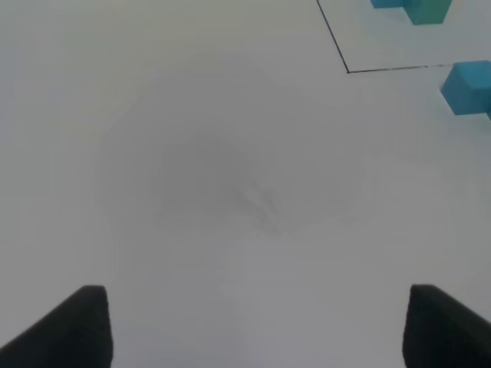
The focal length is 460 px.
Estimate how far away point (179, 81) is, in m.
0.496
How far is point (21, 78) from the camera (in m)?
0.472
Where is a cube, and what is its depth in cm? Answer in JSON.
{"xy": [423, 11], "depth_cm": 59.1}
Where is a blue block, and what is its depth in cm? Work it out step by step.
Position in the image: (466, 90)
Endpoints: (466, 62), (466, 113)
Size in pixels = 113 - 62 = 51 px
True size ≈ 5.4 cm
Distance from the camera = focal length * true size / size in pixels = 460 * 5.4 / 51 = 48.7 cm
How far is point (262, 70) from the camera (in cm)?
52.0
